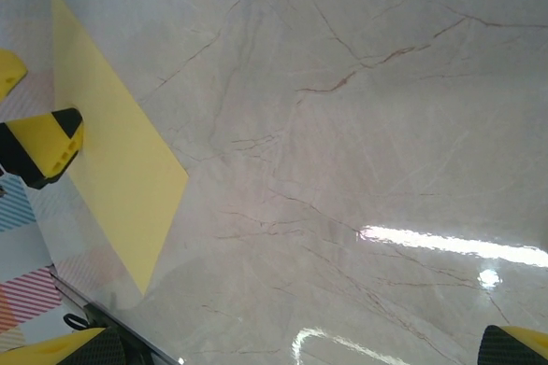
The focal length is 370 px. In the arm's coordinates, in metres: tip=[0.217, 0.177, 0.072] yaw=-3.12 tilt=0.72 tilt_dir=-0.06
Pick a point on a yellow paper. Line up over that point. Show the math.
Yellow paper: at (127, 175)
Going straight down, the gripper lands at: (414, 247)
Error right in the image: about -0.244 m
Error up in the image: about -0.022 m, ignoring height (the point only appears above the landing spot because of the viewpoint)
Image right, in the arm's axes = (cos(yaw), sin(yaw)) = (cos(-3.12), sin(-3.12)) = (-1.000, -0.022)
Image up, in the arm's axes = (-sin(yaw), cos(yaw)) = (0.022, -1.000)
Move = error right * image right + error up * image up = -0.244 * (-1.000, -0.022) + (-0.022) * (0.022, -1.000) = (0.244, 0.027) m
New position = tip + move = (0.217, 0.177) + (0.244, 0.027) = (0.461, 0.204) m
Length of the move = sqrt(0.244^2 + 0.027^2) = 0.245 m
Lined up before moving (within 0.02 m)? 0.245 >= 0.02, so no
